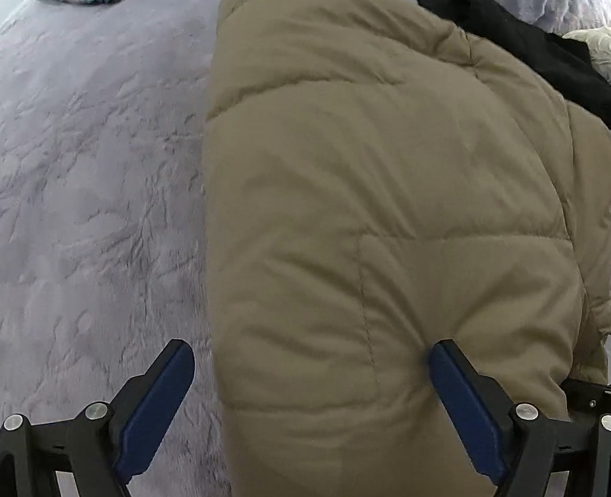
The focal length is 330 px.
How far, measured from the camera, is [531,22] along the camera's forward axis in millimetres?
561

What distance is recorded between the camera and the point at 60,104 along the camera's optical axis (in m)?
0.235

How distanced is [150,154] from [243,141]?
139 millimetres

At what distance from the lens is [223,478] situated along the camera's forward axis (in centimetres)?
13.9

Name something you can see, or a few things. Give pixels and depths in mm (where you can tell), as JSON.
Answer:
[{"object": "bed", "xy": [42, 188], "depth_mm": 197}, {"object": "khaki padded jacket", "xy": [393, 188]}]

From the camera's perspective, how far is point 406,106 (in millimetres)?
126

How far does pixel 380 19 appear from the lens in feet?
0.492

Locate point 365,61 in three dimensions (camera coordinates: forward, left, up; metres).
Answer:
(0.131, -0.027, 0.085)

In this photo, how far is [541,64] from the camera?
1.289ft

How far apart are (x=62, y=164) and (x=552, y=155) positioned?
34.5 cm

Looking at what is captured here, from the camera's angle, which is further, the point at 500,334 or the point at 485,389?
the point at 500,334

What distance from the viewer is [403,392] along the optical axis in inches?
3.97

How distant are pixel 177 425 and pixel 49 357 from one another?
9.6cm

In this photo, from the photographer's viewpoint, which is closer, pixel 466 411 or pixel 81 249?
pixel 466 411

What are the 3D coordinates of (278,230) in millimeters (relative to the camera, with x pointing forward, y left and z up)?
(108, 9, 6)

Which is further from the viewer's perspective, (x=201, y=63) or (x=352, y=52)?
(x=201, y=63)

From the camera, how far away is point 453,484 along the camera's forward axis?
0.088 m

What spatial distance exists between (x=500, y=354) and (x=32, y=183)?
330mm
